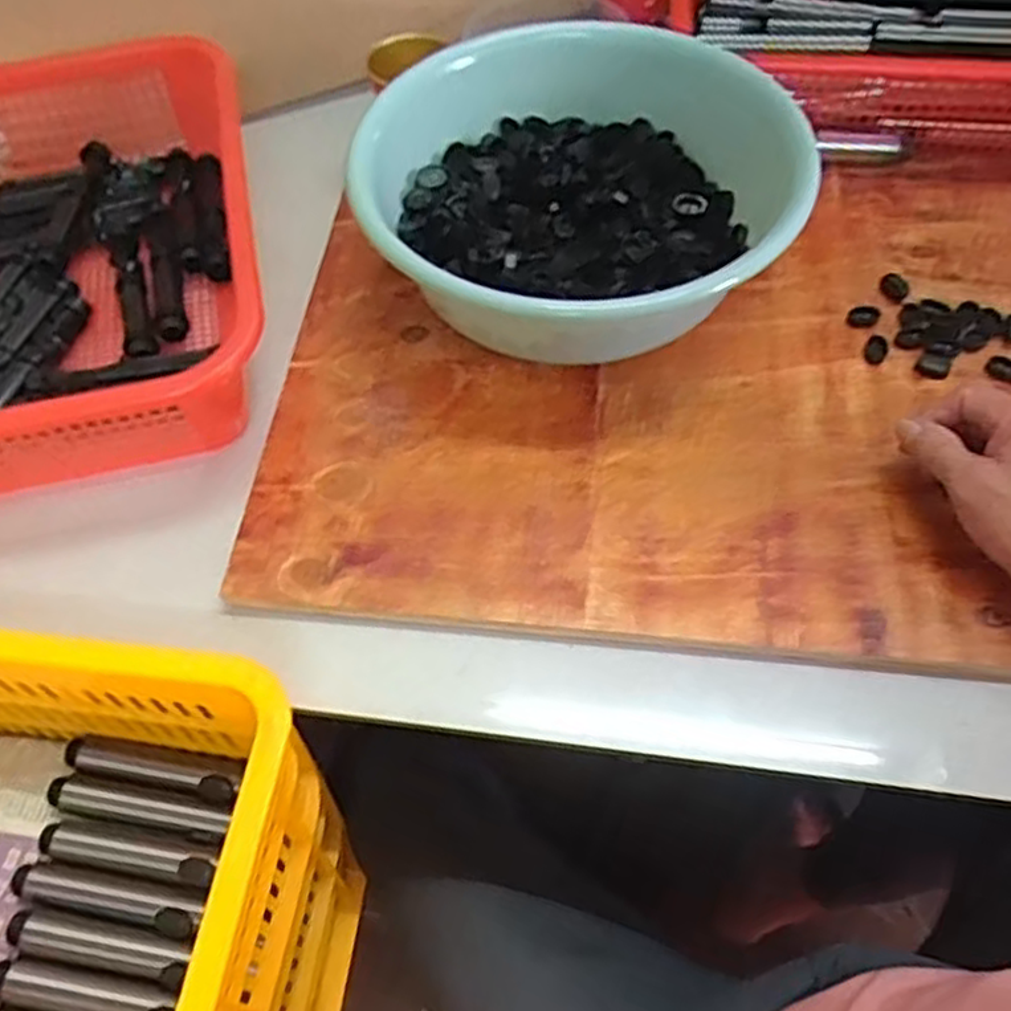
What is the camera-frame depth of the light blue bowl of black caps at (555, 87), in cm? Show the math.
Opposite edges: (346, 189), (820, 189)
True size across the view ≈ 33.5 cm
Apparent size = 820 - 346 = 474 px
Focal length ≈ 840 px
Distance = focal length · true size / apparent size = 840 · 33.5 / 474 = 59.4 cm
